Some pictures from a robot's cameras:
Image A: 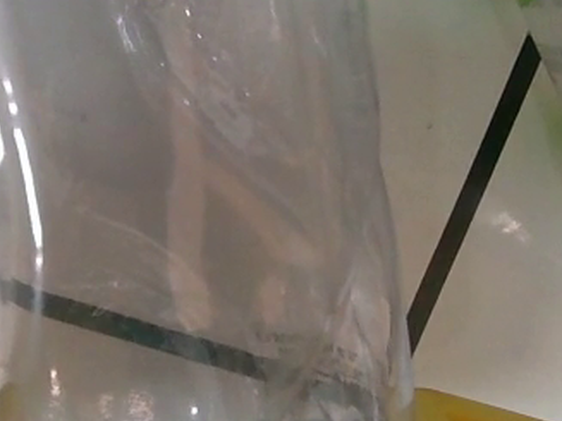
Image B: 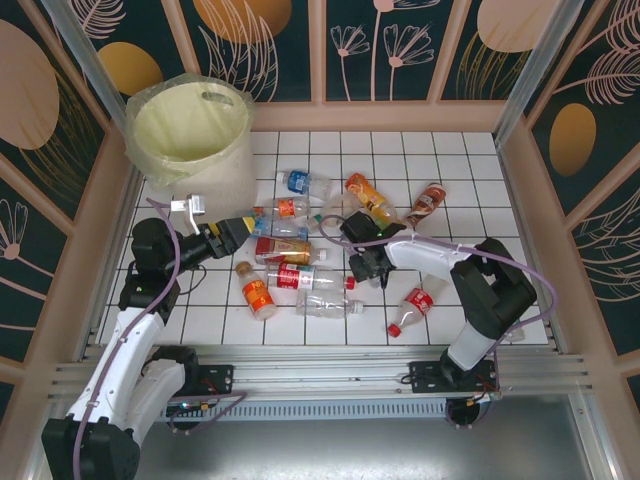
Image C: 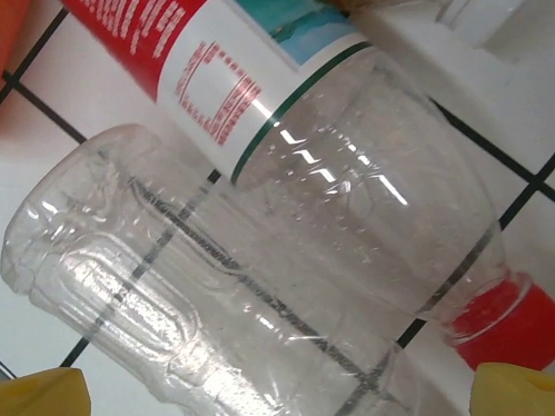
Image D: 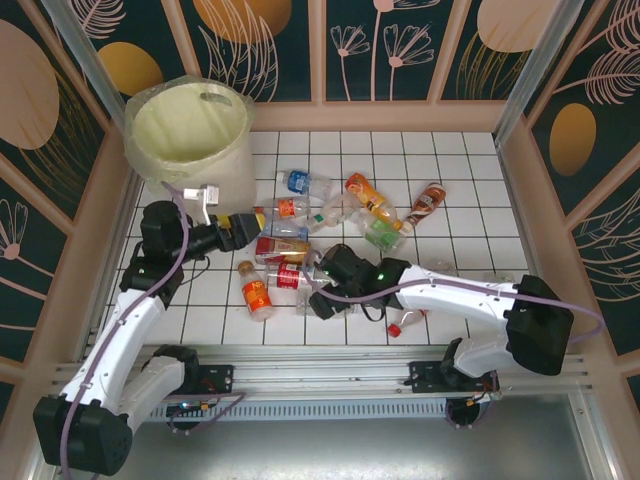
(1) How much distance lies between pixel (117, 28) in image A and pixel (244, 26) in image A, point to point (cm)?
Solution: approx 1.8 centimetres
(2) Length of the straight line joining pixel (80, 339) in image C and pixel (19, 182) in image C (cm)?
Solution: Looks like 7.4 centimetres.
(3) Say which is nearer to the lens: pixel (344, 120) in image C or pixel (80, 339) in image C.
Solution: Pixel (344, 120) in image C is the nearer one.
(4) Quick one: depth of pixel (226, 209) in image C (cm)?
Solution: It's about 17.0 centimetres away.
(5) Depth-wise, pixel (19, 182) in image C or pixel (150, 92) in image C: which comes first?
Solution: Pixel (150, 92) in image C is in front.
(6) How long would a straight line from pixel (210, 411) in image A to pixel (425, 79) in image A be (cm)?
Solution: 6.2 centimetres or so.
